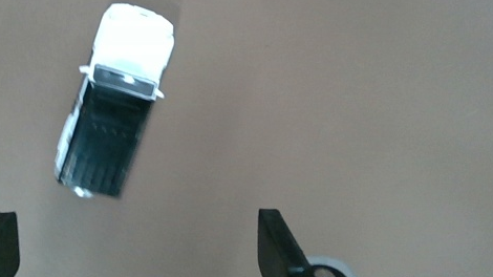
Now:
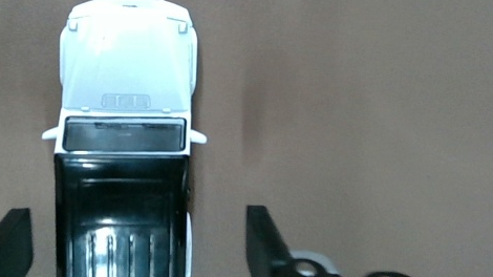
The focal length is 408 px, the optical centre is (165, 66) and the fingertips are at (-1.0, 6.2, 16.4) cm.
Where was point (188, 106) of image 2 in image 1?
[157, 79]
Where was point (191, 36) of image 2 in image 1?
[172, 40]
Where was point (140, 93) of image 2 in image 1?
[134, 64]
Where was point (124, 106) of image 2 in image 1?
[126, 67]
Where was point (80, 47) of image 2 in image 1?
[112, 29]
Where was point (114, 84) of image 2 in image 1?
[124, 55]
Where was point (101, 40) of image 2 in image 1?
[124, 28]
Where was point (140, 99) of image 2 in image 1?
[135, 66]
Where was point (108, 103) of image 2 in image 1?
[118, 63]
